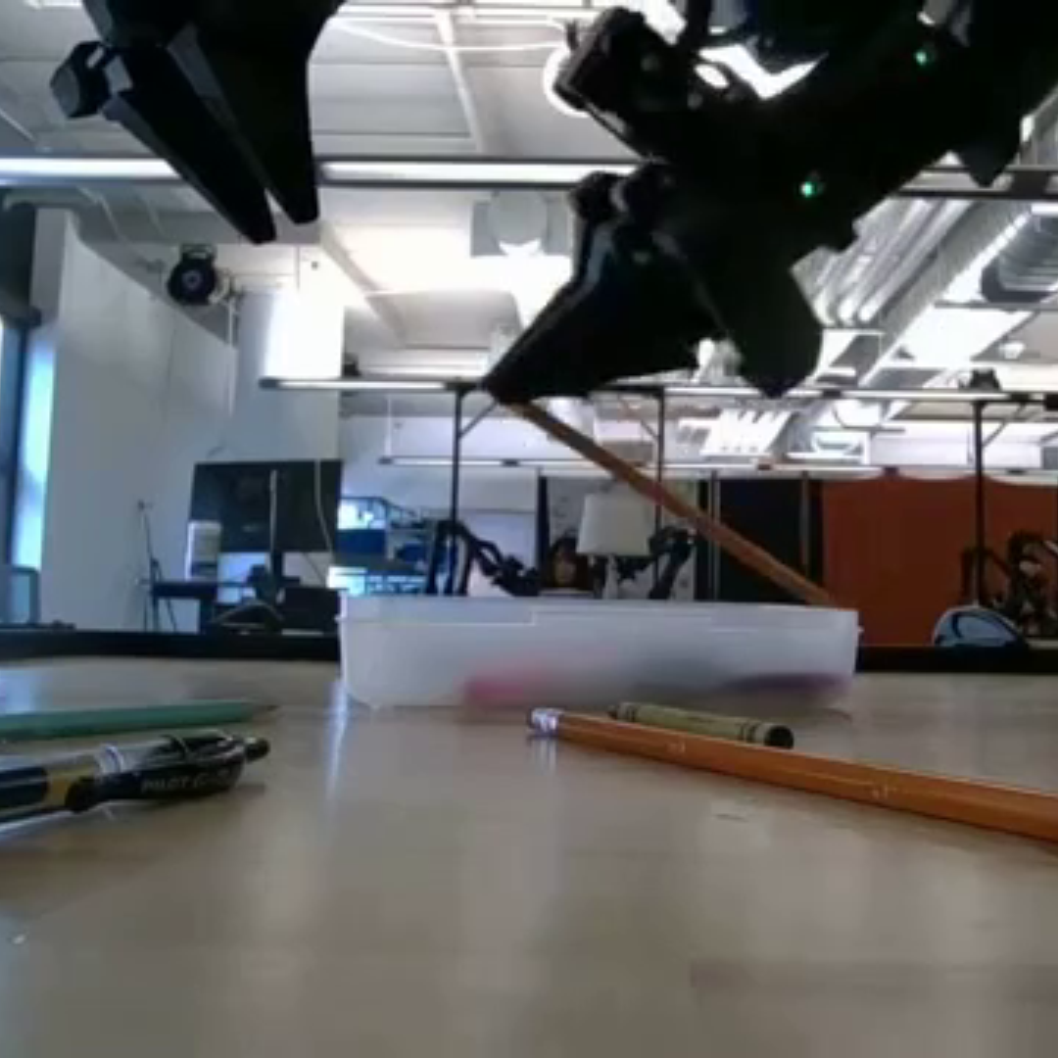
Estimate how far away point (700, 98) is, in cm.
31.5
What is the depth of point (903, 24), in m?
0.344
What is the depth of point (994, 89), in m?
0.348
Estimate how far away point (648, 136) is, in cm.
33.1
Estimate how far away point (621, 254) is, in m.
0.333
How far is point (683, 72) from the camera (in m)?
0.308
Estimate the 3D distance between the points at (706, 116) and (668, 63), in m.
0.024
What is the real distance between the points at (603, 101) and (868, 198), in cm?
10.7
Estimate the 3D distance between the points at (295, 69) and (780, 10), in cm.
18.2
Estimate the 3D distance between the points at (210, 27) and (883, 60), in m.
0.235
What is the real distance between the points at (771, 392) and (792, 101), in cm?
11.2
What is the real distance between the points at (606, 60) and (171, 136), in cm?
19.4
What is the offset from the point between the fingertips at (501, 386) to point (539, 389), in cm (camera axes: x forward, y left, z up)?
-0.5, -1.5, -0.2
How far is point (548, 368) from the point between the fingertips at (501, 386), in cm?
2.2
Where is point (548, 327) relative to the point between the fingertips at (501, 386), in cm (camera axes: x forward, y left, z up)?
-1.3, -1.9, 2.1
